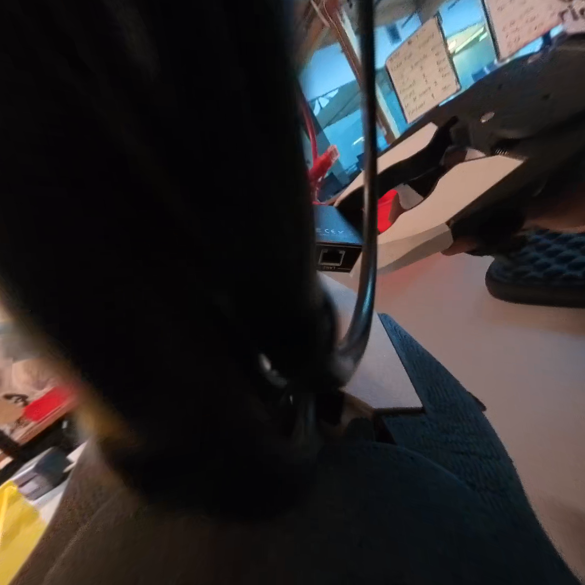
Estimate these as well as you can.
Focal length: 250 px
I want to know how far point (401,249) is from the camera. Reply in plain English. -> About 5.2 in from the camera.
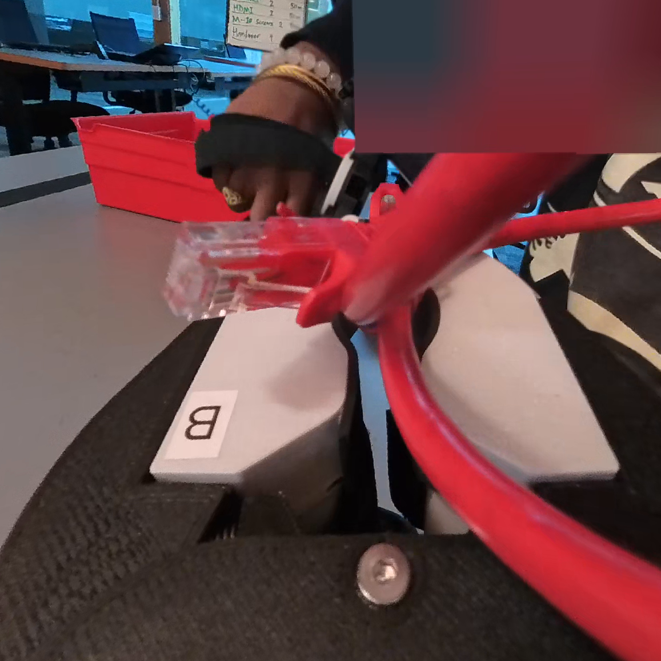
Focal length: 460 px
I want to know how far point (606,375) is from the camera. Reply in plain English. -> About 2.9 in from the camera.
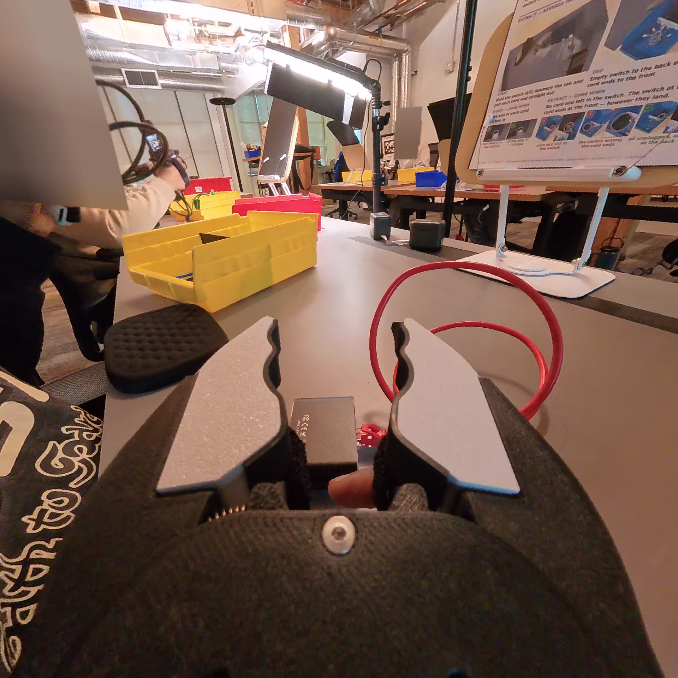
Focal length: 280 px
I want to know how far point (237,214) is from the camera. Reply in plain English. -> About 24.9 in from the camera.
